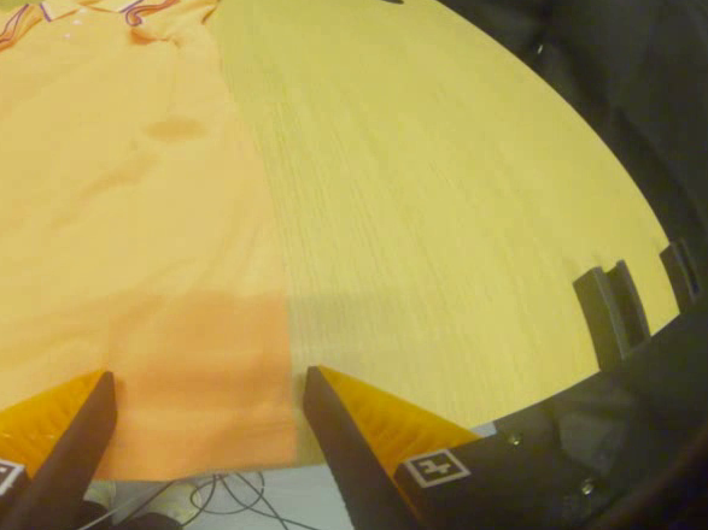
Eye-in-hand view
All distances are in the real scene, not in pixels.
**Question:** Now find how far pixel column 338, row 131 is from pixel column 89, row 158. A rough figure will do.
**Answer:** 0.17m

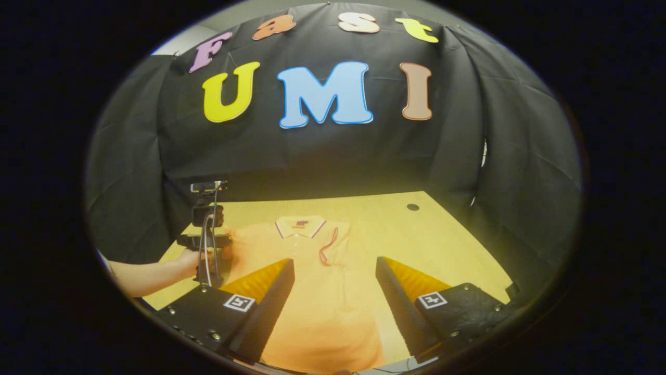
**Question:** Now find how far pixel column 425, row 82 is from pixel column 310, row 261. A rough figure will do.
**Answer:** 0.87m

